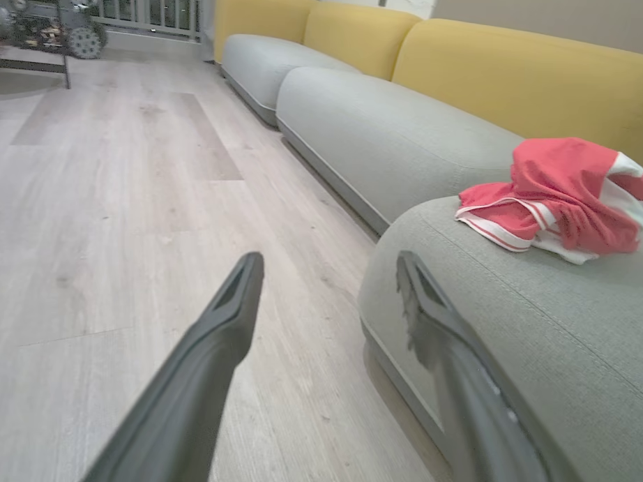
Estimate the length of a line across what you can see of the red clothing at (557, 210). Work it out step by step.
Physical size ≈ 14.4 cm
Edge pixels: (550, 251), (571, 138)
Size in the image = √((571 - 550)² + (251 - 138)²) = 115 px
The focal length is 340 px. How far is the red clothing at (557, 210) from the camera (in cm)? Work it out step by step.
Distance = focal length · physical size / size in the image = 340 · 14.4 / 115 = 42.6 cm
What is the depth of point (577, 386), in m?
0.329
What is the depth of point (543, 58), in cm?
115.0
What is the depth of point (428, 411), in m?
0.486
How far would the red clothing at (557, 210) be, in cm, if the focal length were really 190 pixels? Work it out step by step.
Distance = focal length · physical size / size in the image = 190 · 14.4 / 115 = 23.8 cm
